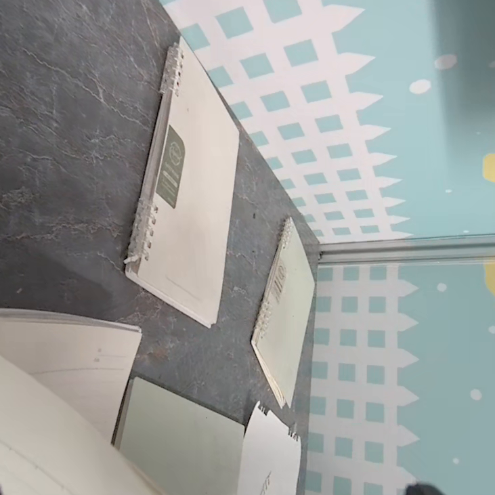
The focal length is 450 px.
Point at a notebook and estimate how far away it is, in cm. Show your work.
Location: (185, 196)
Opposite edges: (169, 303), (207, 75)
Span in the image = sqrt((207 - 169)**2 + (303 - 75)**2) = 231 px
Actual span ~ 21.8 cm
Distance from the camera = focal length * actual span / span in the image = 450 * 21.8 / 231 = 42.5 cm
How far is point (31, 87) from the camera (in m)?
0.279
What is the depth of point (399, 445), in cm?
74.5
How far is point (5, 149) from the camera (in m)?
0.260
